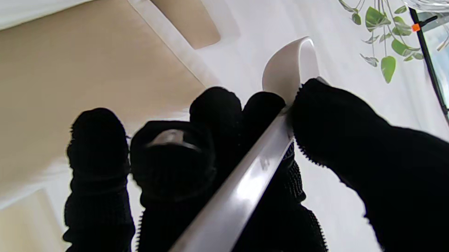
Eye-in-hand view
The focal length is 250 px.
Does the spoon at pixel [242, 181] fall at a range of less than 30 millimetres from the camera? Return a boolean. false
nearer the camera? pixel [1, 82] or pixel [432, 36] pixel [1, 82]
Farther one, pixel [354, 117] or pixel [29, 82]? pixel [29, 82]
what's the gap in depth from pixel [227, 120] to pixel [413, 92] 653 millimetres
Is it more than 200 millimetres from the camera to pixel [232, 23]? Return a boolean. true
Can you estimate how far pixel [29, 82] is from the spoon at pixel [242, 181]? 354 millimetres
